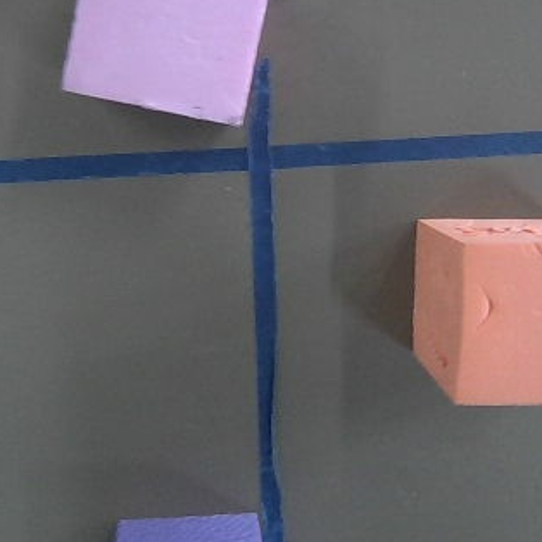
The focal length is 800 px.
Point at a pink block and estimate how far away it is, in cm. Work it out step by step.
Location: (170, 4)
Endpoints: (77, 2), (257, 38)
Size in pixels = √((257 − 77)² + (38 − 2)²) = 184 px
True size ≈ 6.0 cm
Distance = focal length × true size / size in pixels = 800 × 6.0 / 184 = 26.1 cm
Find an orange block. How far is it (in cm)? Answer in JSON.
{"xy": [520, 297], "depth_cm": 28.3}
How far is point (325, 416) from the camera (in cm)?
34.4
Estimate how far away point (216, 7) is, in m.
0.27
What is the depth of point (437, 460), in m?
0.35
